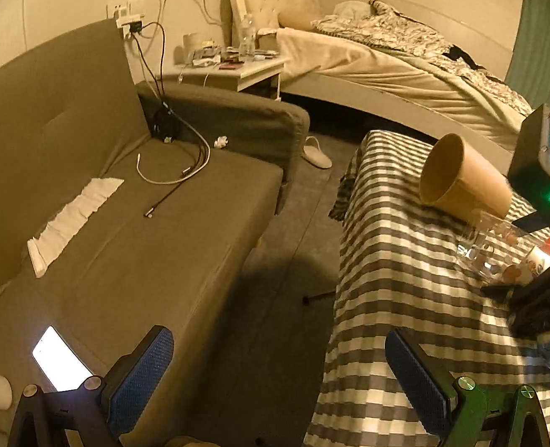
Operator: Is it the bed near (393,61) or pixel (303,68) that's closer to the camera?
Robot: bed near (393,61)
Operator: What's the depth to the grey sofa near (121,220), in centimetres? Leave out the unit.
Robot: 48.5
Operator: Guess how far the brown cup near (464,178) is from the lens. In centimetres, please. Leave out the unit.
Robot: 18.1
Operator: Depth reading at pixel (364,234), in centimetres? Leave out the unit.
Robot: 23.1
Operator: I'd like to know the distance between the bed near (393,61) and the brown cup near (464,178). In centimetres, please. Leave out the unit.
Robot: 115.4
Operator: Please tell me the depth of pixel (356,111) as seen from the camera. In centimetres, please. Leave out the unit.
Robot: 143.0
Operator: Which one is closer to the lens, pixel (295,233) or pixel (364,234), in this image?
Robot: pixel (364,234)
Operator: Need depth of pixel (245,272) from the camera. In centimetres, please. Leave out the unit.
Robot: 76.5
